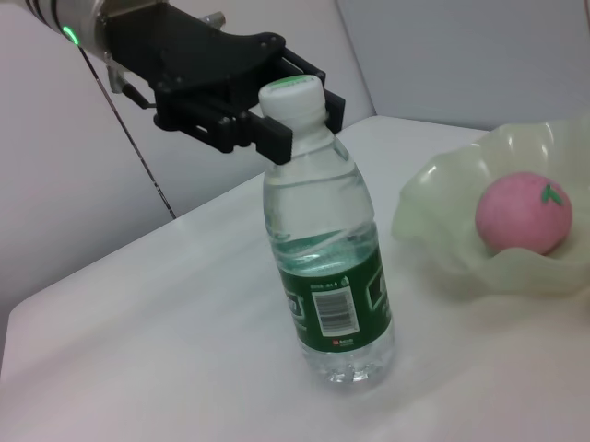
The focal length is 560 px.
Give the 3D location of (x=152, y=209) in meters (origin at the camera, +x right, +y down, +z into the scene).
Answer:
(-0.217, -0.019, 0.818)

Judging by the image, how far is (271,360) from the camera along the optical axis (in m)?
0.433

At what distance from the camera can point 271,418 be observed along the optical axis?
1.241 ft

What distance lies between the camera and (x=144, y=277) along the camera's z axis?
2.180ft

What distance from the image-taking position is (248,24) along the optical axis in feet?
2.600

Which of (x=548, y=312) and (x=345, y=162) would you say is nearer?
(x=345, y=162)

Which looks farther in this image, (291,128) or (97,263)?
(97,263)

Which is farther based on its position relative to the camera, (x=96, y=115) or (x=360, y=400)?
(x=96, y=115)

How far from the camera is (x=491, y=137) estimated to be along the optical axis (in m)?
0.501

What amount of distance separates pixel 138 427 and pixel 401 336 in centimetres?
20.9

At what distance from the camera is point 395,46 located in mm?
742

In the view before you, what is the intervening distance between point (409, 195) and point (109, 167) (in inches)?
18.77

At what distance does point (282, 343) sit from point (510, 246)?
188mm

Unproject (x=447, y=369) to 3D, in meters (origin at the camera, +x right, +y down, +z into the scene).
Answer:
(0.093, 0.094, 0.356)

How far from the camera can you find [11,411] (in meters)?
0.514

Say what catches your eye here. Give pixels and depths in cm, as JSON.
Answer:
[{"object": "plate", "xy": [443, 230], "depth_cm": 46.0}, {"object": "bottle", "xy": [327, 249], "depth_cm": 30.4}, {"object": "cap", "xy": [289, 92], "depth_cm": 28.3}, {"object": "peach", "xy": [522, 211], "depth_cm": 39.1}]

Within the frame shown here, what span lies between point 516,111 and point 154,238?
0.481 metres

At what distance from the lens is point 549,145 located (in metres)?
0.487
